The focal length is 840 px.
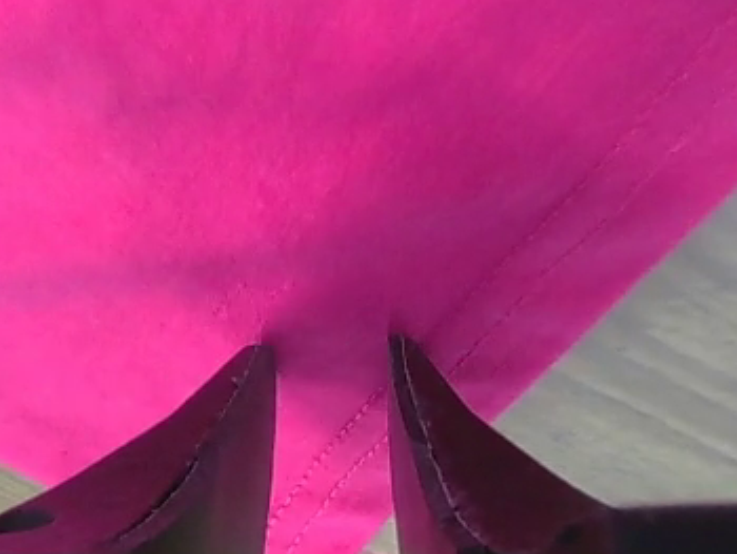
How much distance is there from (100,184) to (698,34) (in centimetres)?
9.4

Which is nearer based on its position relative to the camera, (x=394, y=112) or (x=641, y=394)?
(x=394, y=112)

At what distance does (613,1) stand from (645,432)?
0.286 ft

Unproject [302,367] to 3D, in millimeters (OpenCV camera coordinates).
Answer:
(-13, 17, 159)

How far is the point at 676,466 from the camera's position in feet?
0.55

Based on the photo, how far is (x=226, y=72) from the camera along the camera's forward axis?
12.2cm

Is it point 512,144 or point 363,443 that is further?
point 363,443

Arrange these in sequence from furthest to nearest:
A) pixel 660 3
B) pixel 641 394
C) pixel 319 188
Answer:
1. pixel 641 394
2. pixel 319 188
3. pixel 660 3

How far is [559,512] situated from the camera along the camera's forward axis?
7.5 cm

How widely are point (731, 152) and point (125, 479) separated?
0.09m

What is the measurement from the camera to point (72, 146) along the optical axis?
13.3cm

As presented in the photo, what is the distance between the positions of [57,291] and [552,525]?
0.368 feet

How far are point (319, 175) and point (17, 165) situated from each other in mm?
51

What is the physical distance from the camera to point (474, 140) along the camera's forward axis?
12.4cm

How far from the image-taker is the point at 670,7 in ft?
0.35

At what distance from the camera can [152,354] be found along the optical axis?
16.2cm

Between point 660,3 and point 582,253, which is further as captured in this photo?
point 582,253

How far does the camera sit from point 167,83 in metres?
0.12

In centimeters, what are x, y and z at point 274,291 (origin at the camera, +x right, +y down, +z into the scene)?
(-1.7, 0.3, 14.8)

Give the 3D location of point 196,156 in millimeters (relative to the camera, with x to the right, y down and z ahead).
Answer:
(-27, -19, 131)

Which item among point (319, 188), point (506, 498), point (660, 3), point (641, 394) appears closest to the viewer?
point (506, 498)

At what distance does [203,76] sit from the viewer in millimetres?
122
